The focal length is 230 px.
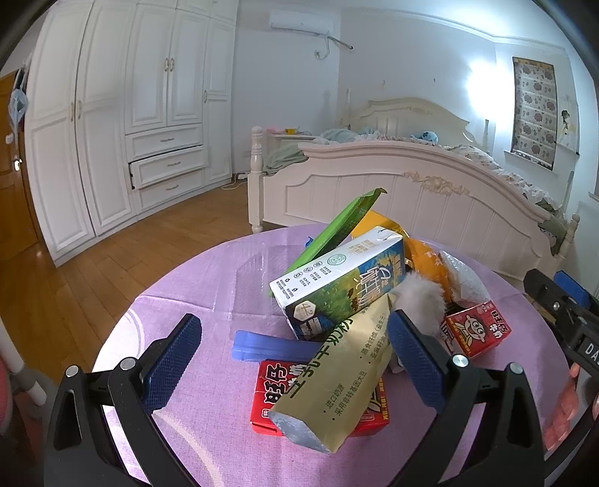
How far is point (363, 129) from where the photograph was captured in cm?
265.1

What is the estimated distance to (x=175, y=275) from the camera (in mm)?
249

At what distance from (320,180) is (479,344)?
3.500 feet

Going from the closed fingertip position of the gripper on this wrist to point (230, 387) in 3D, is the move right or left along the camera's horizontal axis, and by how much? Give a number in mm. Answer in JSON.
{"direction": "left", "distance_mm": 48}

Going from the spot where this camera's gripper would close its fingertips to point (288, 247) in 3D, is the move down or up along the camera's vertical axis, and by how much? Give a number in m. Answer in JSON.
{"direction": "up", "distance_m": 0.039}

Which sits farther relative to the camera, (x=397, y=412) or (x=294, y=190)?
(x=294, y=190)

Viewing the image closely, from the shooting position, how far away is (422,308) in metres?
0.17

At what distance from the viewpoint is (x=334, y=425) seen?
9.3cm

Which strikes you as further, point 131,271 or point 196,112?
point 196,112

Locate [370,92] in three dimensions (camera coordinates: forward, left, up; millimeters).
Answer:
(2408, -1008, 2085)

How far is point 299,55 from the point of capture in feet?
7.17

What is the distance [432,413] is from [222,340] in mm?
192

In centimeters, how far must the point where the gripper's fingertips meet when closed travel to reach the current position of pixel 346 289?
5.6

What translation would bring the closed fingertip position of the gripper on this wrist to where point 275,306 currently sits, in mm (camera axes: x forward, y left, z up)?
(98, 19, -22)

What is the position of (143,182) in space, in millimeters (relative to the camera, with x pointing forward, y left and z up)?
(1615, 1291, 580)

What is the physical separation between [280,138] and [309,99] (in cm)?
82.3

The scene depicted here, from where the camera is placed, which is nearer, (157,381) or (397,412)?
(157,381)

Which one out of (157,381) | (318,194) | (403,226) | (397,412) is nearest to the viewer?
(157,381)

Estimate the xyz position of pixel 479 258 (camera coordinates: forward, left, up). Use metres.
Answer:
(0.896, -0.940, -0.040)

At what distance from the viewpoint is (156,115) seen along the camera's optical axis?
1.50 metres

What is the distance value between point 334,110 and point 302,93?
53.0 centimetres

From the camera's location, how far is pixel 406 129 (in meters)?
2.41

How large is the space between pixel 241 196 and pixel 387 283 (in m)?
2.22

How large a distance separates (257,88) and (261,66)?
0.32 m

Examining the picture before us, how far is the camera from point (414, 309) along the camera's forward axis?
6.65 inches

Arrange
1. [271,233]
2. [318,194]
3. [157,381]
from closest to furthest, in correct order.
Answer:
[157,381], [271,233], [318,194]

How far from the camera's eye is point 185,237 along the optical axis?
1.49m
